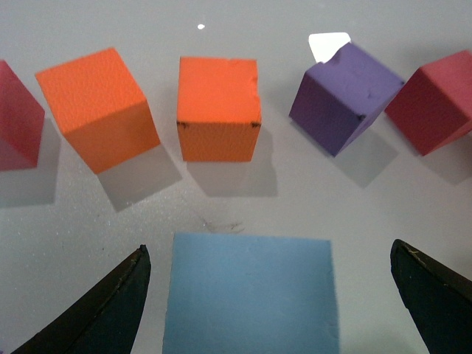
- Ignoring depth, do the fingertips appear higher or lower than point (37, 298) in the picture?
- higher
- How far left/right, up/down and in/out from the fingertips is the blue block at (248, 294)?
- left: 0.2 inches / down: 0.6 inches / back: 0.4 inches
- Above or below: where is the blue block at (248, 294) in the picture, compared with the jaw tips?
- below
